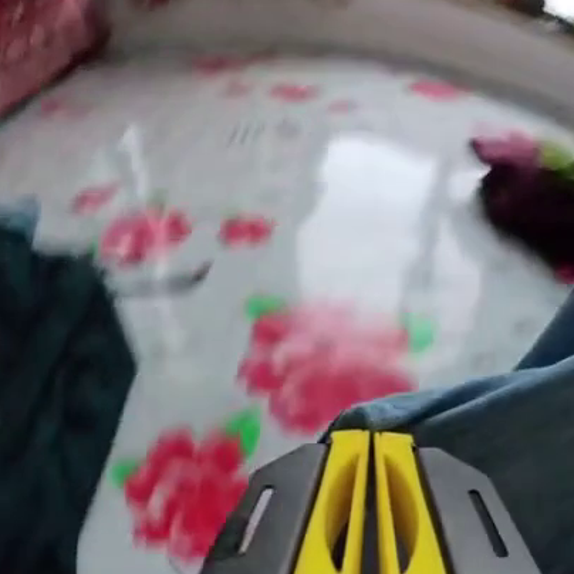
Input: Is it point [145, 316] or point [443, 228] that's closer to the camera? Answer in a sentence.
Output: Looking at point [145, 316] and point [443, 228], what sits nearer the lens is point [145, 316].
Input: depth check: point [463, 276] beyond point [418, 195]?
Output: no
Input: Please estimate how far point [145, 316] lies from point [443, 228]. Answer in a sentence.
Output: Measured in 3D, the distance from point [145, 316] to point [443, 228] is 49.3 cm.
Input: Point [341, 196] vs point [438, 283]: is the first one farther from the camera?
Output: yes
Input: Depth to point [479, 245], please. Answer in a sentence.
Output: From the look of it, point [479, 245] is 64.8 cm from the camera.
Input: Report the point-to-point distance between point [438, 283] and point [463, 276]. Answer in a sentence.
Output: Taking depth into account, point [438, 283] and point [463, 276] are 5.6 cm apart.
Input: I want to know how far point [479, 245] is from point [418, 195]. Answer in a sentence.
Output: The distance of point [479, 245] from point [418, 195] is about 16.2 cm.
